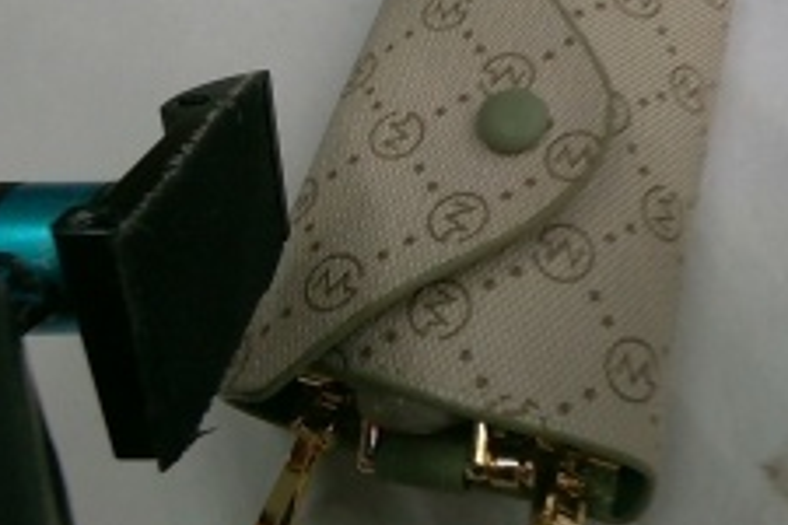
Can you estimate how wide the grey-green snap at (513, 117) actually is? [mm]
=> approximately 10 millimetres
depth from camera for the grey-green snap at (513, 117)
[mm]
=> approximately 109 millimetres
